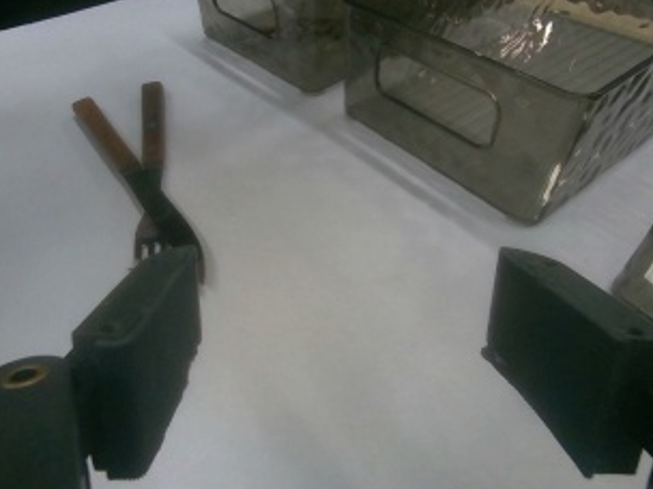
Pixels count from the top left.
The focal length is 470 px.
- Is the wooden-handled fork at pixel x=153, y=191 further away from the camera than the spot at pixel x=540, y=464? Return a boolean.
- true
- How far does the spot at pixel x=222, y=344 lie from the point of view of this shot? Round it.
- around 0.20 m
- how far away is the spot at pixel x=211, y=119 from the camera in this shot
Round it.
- around 0.32 m
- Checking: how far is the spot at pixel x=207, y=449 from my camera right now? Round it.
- around 0.17 m
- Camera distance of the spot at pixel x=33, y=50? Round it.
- around 0.40 m
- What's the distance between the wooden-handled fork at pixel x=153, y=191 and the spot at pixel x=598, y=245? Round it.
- around 0.24 m
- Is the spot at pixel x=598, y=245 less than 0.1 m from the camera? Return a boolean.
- false
